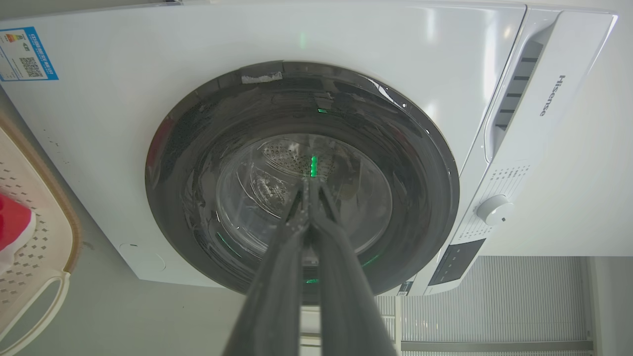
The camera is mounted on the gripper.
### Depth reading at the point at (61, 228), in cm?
34.7

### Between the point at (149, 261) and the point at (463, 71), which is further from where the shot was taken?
point at (149, 261)

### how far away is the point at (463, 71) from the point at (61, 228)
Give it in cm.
59.9

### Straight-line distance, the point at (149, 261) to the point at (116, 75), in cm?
45.5

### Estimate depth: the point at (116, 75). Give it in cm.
31.9

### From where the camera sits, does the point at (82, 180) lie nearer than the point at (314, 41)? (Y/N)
N

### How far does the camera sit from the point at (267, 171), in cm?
44.0

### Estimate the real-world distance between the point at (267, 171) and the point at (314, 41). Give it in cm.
23.8

